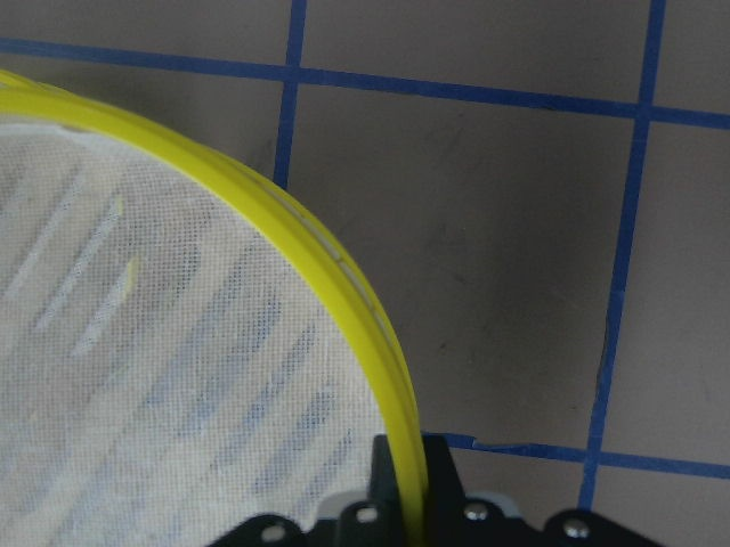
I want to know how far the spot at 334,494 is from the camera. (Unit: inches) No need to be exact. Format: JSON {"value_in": 6}
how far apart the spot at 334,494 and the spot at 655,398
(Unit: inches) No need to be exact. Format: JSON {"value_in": 12}
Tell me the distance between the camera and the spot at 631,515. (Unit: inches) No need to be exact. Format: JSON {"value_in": 15}
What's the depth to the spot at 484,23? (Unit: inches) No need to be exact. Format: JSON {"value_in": 14}
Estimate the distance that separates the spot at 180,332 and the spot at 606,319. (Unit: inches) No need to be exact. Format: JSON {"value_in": 12}
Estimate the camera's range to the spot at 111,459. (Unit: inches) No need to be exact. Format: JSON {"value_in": 6}
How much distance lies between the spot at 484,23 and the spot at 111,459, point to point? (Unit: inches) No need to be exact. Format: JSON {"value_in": 13}
